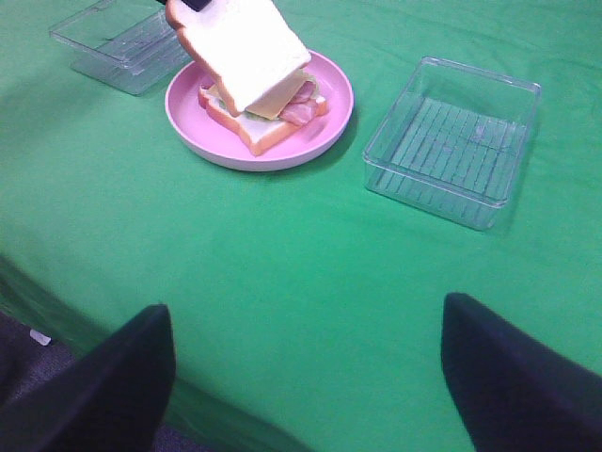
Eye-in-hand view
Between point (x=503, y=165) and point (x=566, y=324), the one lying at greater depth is point (x=503, y=165).
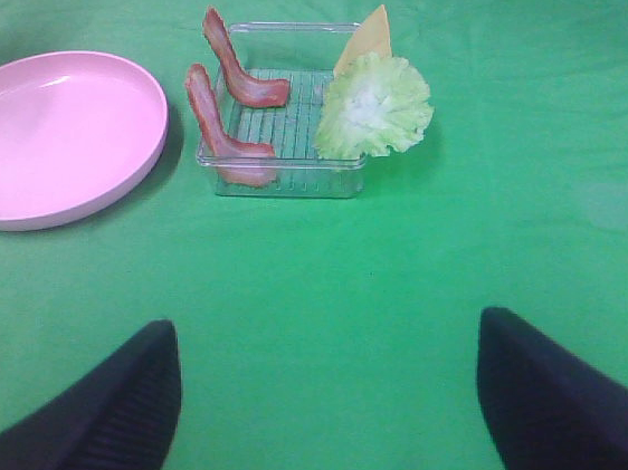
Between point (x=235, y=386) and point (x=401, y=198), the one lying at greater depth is point (x=401, y=198).
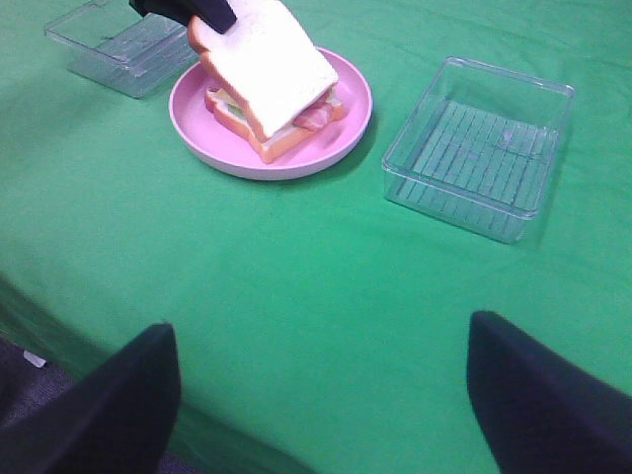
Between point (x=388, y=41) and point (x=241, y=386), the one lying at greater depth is point (x=388, y=41).
